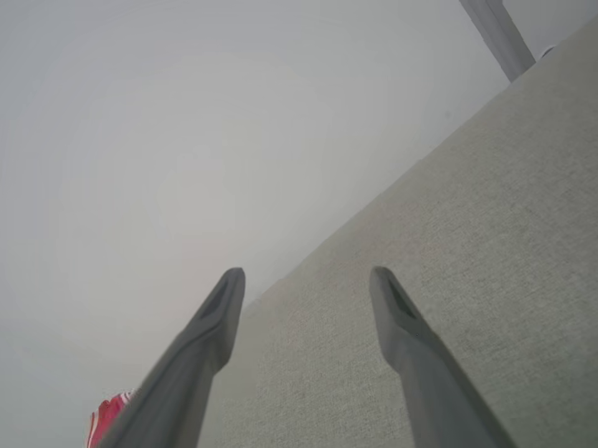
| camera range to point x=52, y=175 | 0.592 m. |
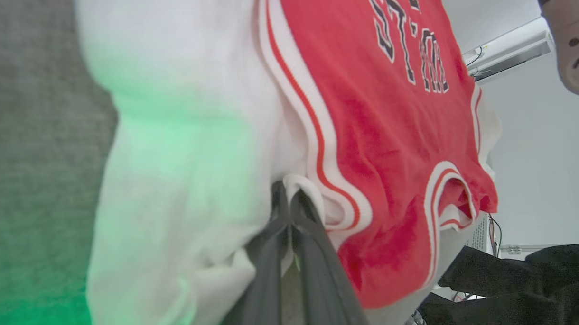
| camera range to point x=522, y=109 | 1.372 m. |
